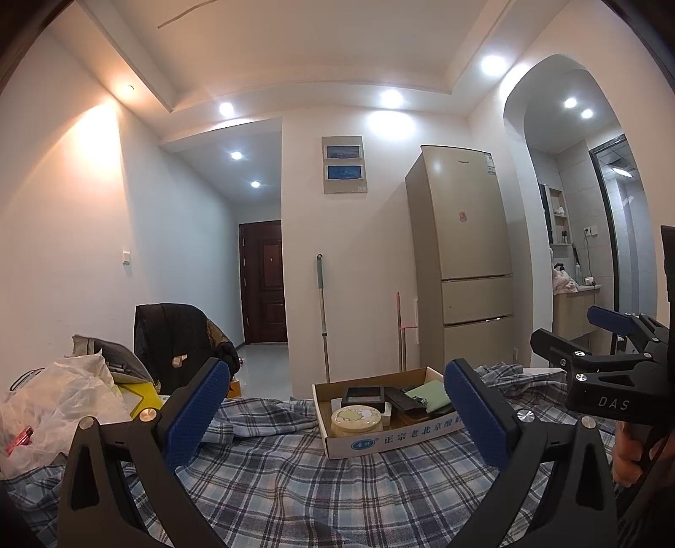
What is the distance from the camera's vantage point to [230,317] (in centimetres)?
380.0

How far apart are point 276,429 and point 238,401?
8.7cm

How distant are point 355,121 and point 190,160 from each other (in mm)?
1908

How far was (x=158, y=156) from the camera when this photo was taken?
1.827 metres

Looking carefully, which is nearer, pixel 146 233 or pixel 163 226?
pixel 146 233

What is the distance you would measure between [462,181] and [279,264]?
11.555 feet

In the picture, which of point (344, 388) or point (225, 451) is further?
point (344, 388)

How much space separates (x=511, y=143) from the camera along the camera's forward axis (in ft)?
4.659

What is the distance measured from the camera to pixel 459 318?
4.362ft

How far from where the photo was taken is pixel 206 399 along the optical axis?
9.0 centimetres

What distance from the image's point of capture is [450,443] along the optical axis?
28.6 cm

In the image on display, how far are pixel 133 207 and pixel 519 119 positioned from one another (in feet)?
10.475

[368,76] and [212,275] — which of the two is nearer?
[368,76]

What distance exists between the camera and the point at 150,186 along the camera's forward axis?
5.829ft

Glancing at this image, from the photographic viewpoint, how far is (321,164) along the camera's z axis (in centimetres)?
182.0

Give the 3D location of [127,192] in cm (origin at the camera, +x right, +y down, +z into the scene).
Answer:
(-166.4, -73.3, 145.3)

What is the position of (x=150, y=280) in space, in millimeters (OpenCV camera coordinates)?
(-1638, -34, 1855)

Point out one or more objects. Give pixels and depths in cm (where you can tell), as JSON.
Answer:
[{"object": "mop handle", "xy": [322, 312], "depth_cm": 177.3}, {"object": "round cream tin", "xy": [357, 420], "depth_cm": 30.9}, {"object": "blue plaid cloth", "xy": [295, 485], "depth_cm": 22.9}, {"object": "crumpled plastic bag", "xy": [55, 405]}, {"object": "chair", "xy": [175, 342], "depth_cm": 124.5}, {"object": "shallow cardboard box", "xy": [382, 441], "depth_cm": 29.1}]
